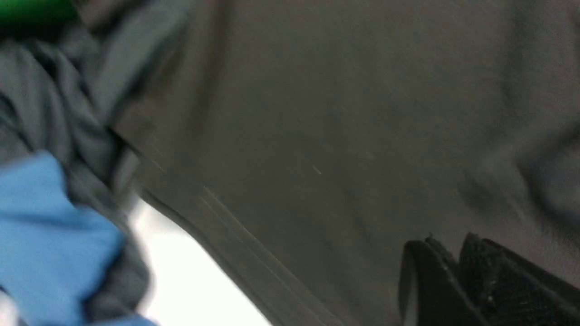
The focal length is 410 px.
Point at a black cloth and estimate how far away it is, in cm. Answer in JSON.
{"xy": [347, 127], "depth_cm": 20.9}
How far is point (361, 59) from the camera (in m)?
0.210
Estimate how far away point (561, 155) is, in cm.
16.8
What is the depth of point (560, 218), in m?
0.167
